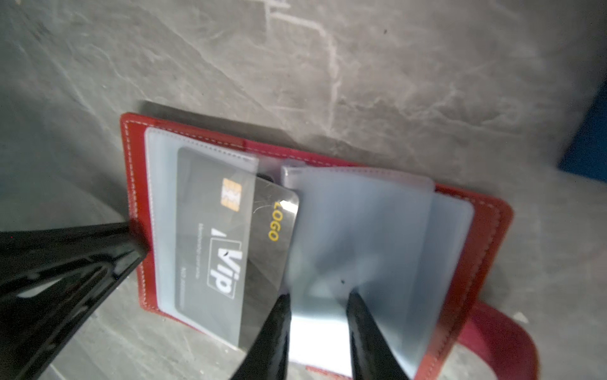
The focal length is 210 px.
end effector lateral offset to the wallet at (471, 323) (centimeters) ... 6 right
